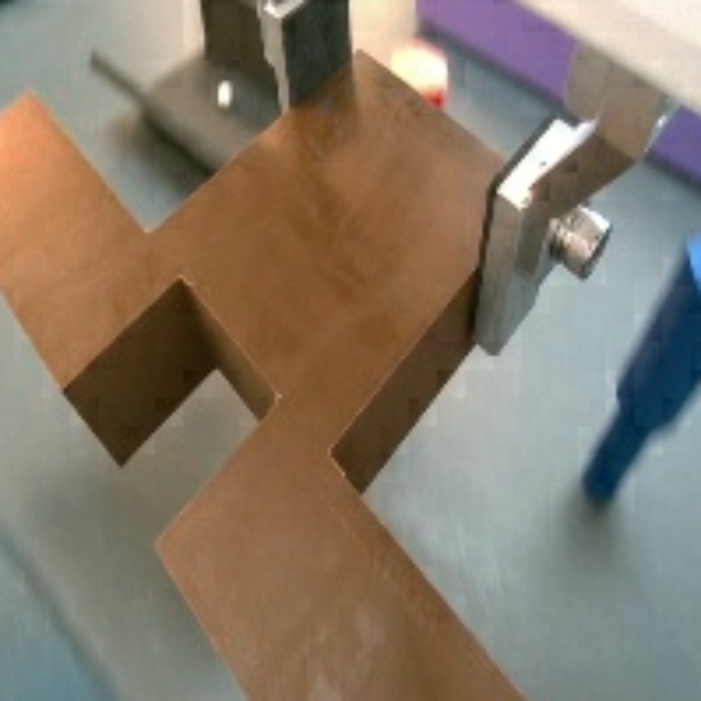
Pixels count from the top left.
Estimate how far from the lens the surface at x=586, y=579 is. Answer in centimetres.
21.6
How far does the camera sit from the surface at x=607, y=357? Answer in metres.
0.266
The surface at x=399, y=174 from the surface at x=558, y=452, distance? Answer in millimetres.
148
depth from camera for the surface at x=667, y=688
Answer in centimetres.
19.7
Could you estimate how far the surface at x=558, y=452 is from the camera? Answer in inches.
9.5
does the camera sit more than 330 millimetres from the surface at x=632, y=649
No.
